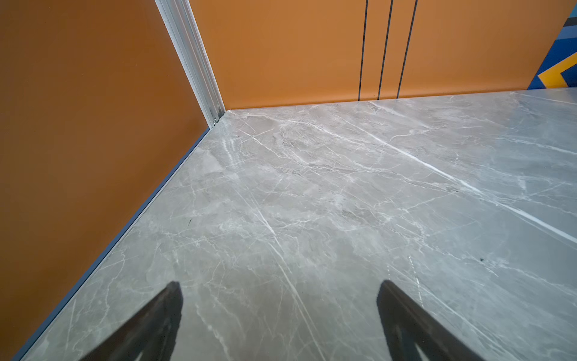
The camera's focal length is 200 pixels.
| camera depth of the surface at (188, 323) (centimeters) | 16.8 |
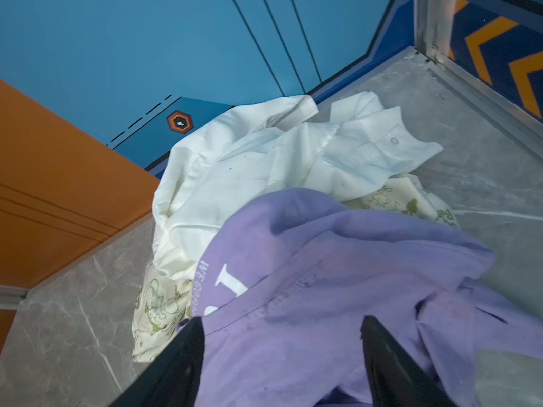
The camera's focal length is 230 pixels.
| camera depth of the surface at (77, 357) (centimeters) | 46.6 |
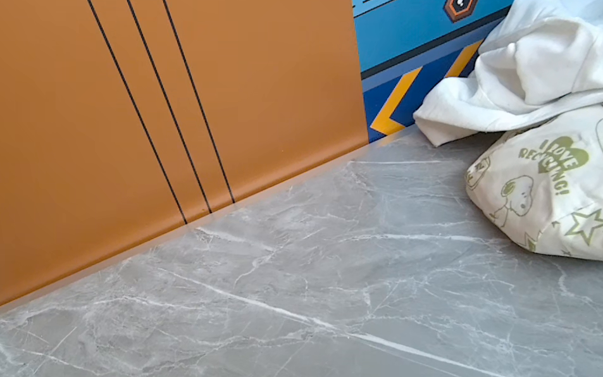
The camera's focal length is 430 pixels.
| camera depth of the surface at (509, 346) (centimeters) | 34.7 |
